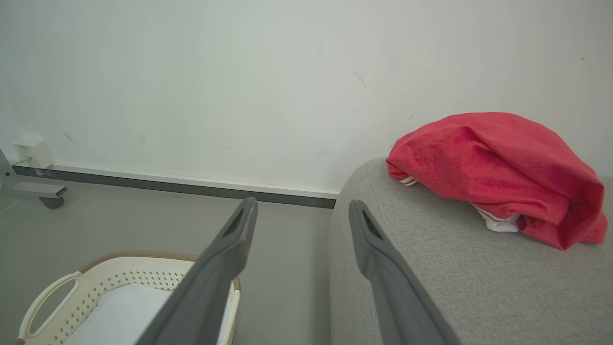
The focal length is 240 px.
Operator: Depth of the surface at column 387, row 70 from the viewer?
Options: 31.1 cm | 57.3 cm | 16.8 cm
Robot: 57.3 cm
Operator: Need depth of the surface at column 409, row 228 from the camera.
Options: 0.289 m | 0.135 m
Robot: 0.289 m
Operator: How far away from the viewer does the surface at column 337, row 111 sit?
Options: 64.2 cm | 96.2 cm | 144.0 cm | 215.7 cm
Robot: 64.2 cm
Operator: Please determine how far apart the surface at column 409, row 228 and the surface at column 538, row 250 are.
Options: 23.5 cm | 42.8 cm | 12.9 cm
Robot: 12.9 cm
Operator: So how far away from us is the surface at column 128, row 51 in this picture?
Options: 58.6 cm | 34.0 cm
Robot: 58.6 cm
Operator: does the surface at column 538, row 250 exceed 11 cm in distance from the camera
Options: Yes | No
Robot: Yes
